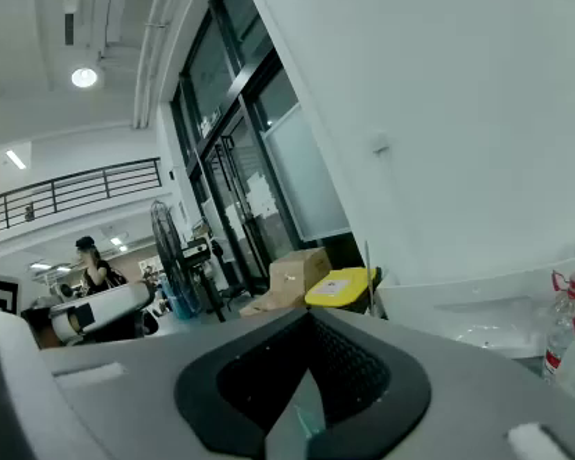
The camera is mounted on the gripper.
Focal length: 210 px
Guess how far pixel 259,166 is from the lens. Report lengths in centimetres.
~222.1 cm
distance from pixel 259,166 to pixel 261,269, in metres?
~1.301 m
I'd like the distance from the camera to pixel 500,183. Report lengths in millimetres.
~612 mm
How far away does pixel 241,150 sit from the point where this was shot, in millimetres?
~2380 mm
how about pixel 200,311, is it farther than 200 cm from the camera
yep
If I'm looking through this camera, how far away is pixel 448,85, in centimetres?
~63.0 cm
